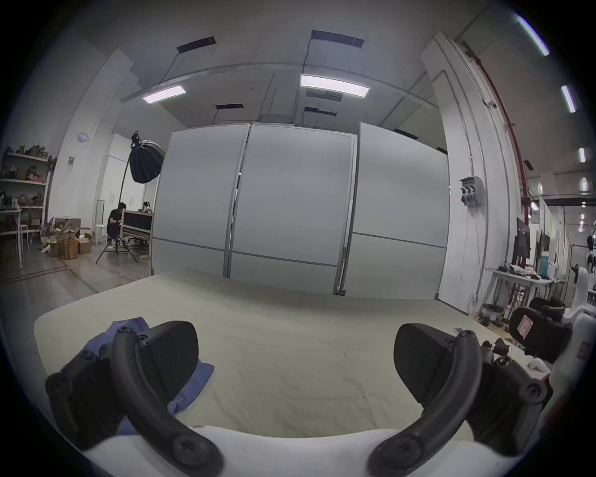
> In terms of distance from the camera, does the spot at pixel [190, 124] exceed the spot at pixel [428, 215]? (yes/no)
Yes.
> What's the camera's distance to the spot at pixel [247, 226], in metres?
1.50
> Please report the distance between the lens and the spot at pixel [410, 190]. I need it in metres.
1.48
